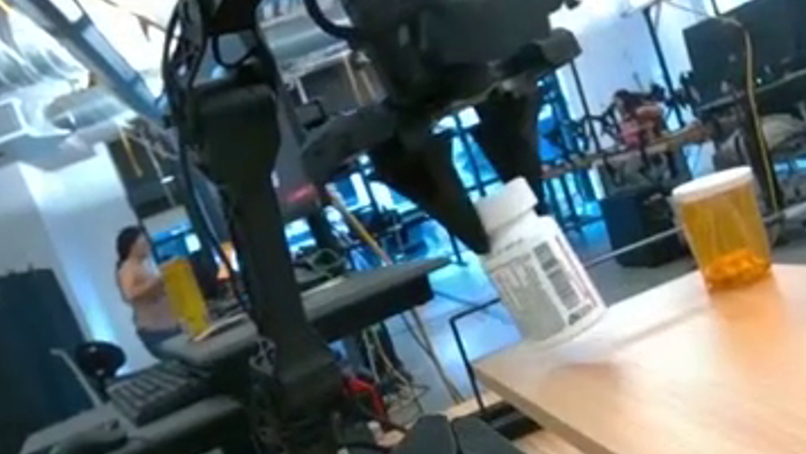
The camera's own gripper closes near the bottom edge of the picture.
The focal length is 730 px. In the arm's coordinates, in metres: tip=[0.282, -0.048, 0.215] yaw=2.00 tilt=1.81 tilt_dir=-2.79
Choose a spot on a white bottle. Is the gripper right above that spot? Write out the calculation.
White bottle: at (552, 299)
Where the gripper would land: below the picture
Gap right in the picture ≈ 0.077 m
Gap up in the picture ≈ 0.313 m
Picture right, in the arm's axes = (cos(yaw), sin(yaw)) = (cos(2.00), sin(2.00)) = (-0.416, 0.909)
Picture up, in the arm's axes = (-sin(yaw), cos(yaw)) = (-0.909, -0.416)
Move = gap right · picture right + gap up · picture up = 0.077 · (-0.416, 0.909) + 0.313 · (-0.909, -0.416) = (-0.317, -0.060) m
Target = tip + move = (0.282, -0.048) + (-0.317, -0.060) = (-0.035, -0.108) m
Length of the move = √((-0.317)² + (-0.060)²) = 0.323 m
Lined up (within 0.02 m)? 0.323 ≥ 0.02, so no
